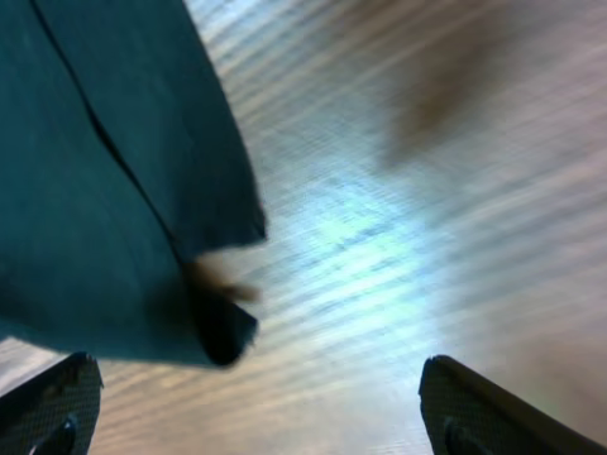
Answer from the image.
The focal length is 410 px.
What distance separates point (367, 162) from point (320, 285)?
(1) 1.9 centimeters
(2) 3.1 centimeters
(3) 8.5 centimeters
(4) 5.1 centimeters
(4)
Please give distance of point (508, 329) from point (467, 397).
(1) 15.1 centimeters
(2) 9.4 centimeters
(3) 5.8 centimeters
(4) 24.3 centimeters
(2)
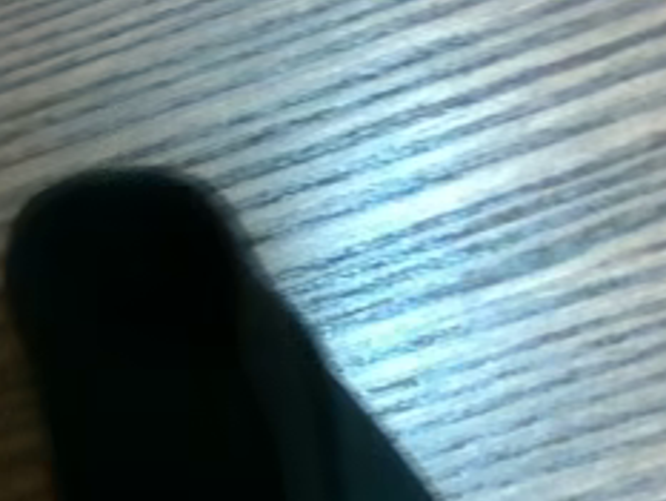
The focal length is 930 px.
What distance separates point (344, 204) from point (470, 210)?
1.6 centimeters
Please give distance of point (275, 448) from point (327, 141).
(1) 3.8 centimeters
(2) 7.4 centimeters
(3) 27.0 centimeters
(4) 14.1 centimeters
(1)
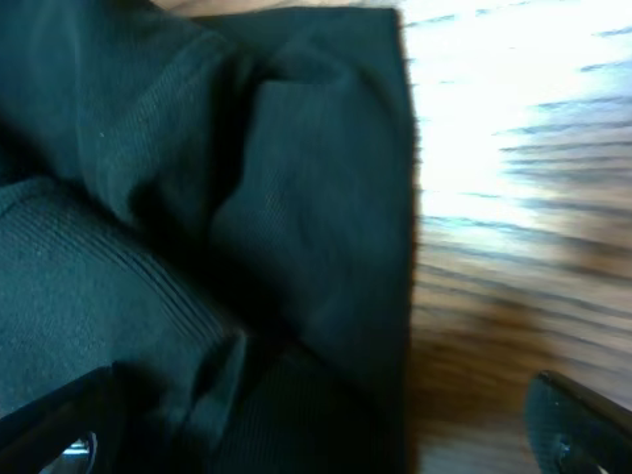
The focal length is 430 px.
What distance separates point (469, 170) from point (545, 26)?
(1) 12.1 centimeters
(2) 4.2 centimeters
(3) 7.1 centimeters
(2)
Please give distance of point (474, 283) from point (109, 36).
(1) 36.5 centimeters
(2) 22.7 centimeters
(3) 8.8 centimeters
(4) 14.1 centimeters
(4)
